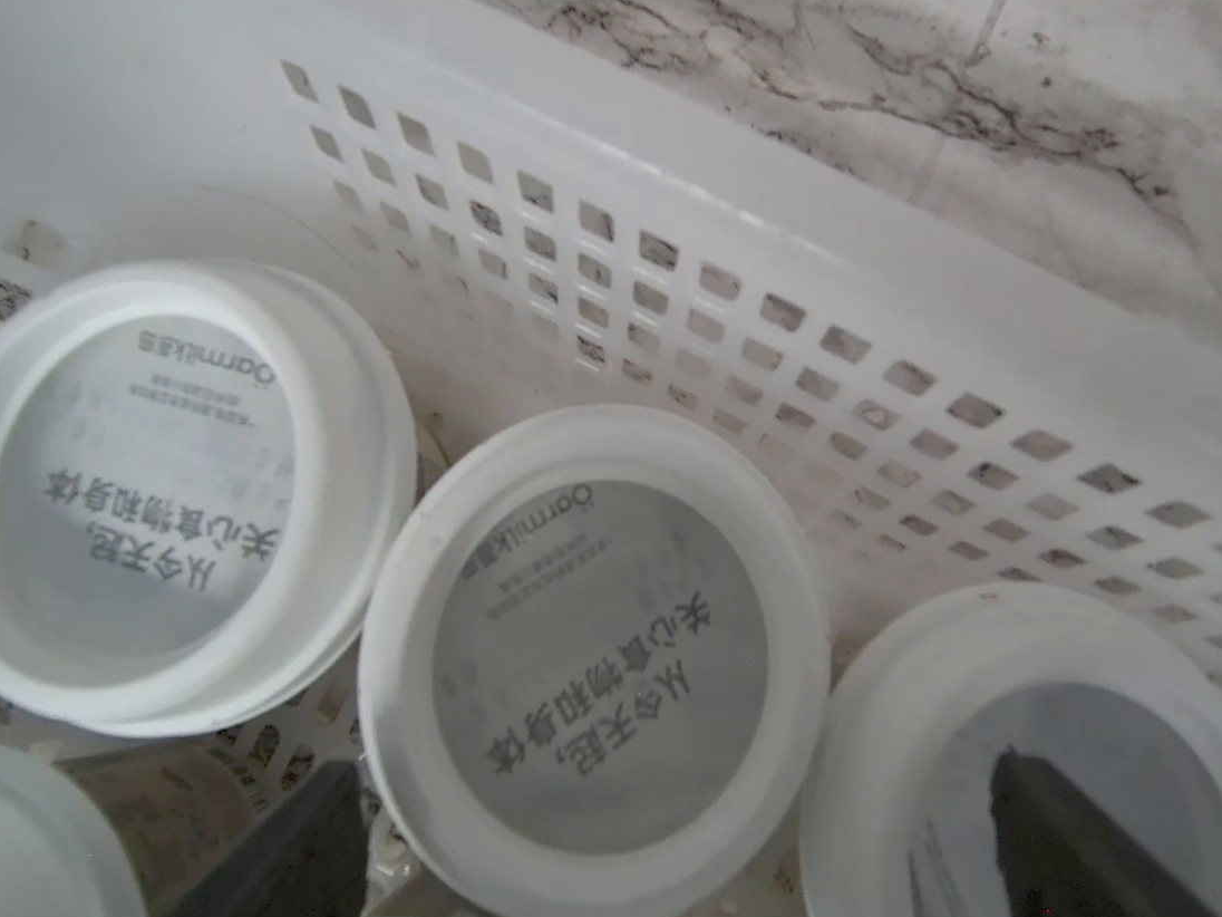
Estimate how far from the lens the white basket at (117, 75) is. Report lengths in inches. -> Looks like 4.3 in.
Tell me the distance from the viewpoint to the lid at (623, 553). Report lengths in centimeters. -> I'd say 11.0 cm.
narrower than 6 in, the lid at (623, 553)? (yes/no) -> yes
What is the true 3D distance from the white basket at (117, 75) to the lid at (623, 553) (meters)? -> Straight line: 0.099 m.
